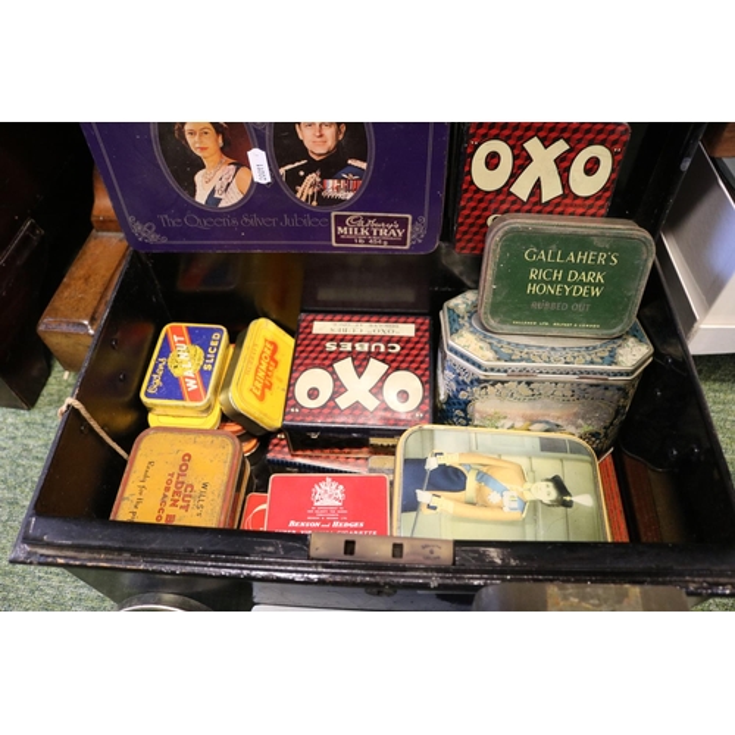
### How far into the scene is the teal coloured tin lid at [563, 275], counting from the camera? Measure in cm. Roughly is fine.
About 67 cm

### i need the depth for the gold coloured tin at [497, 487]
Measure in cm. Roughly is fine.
About 67 cm

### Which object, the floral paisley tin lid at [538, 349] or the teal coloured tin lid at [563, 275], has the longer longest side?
The floral paisley tin lid

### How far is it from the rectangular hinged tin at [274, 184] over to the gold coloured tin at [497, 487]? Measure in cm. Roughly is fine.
About 25 cm

